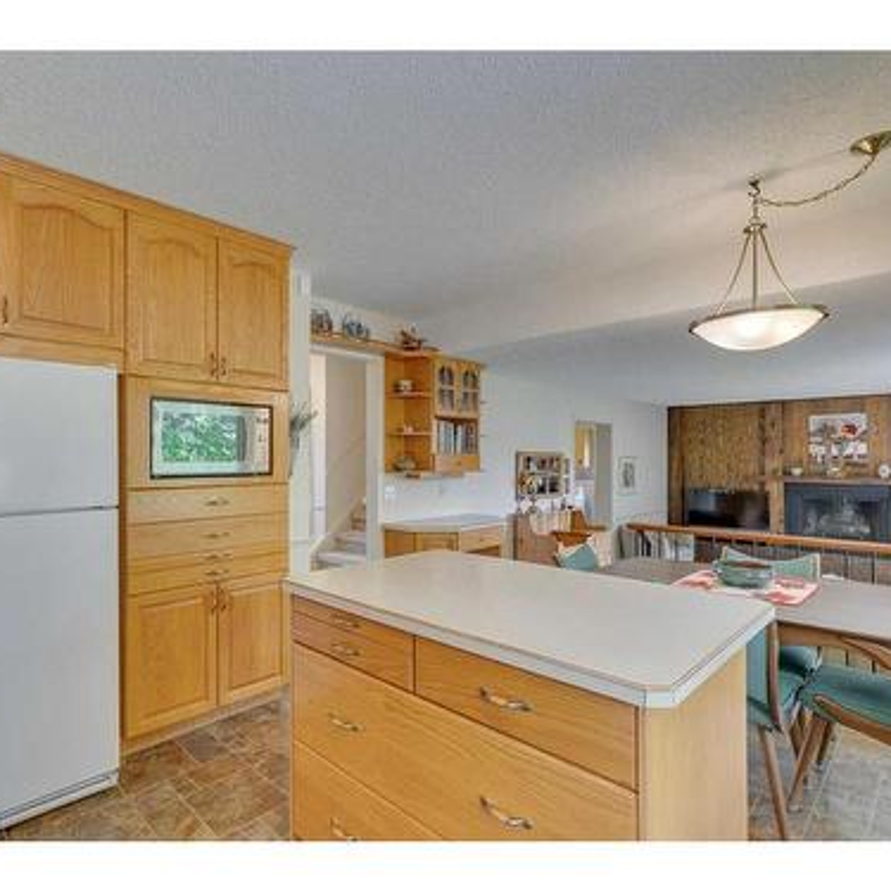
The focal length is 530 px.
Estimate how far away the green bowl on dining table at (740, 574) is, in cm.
247.1
